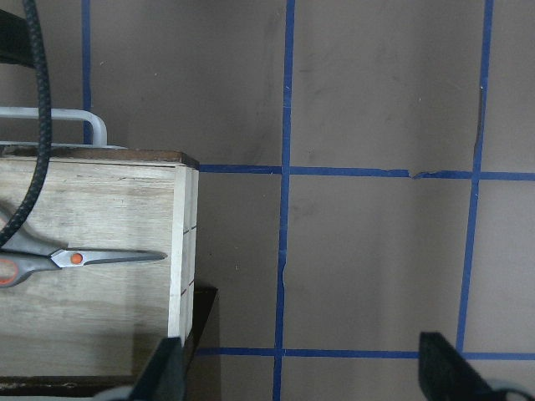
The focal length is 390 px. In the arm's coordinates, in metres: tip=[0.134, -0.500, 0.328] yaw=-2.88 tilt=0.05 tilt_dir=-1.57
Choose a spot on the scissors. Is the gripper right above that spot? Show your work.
Scissors: pixel (27, 255)
Where the gripper would land: (277, 233)
Offset right in the image ≈ -0.236 m
Offset up in the image ≈ 0.002 m
Image right, in the arm's axes = (cos(yaw), sin(yaw)) = (cos(-2.88), sin(-2.88)) = (-0.966, -0.259)
Image up, in the arm's axes = (-sin(yaw), cos(yaw)) = (0.259, -0.966)
Move = offset right × image right + offset up × image up = -0.236 × (-0.966, -0.259) + 0.002 × (0.259, -0.966) = (0.228, 0.059) m
New position = tip + move = (0.134, -0.500) + (0.228, 0.059) = (0.362, -0.441) m
Length of the move = √(0.228² + 0.059²) = 0.236 m
Lined up (within 0.02 m)? 0.236 ≥ 0.02, so no
